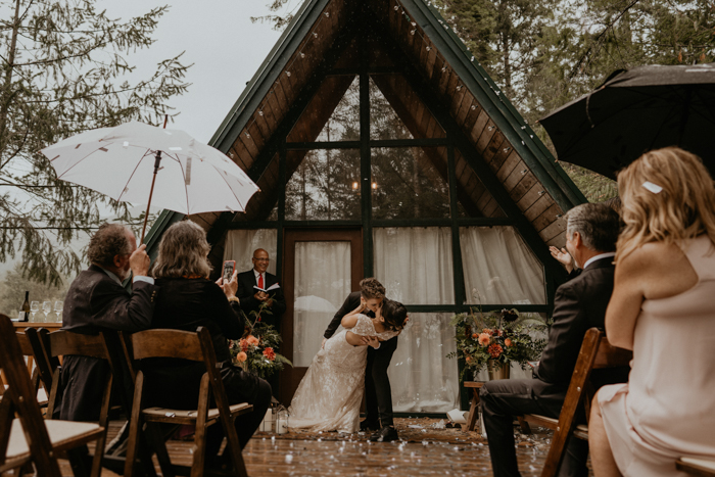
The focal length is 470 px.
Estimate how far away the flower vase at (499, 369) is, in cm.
513.3
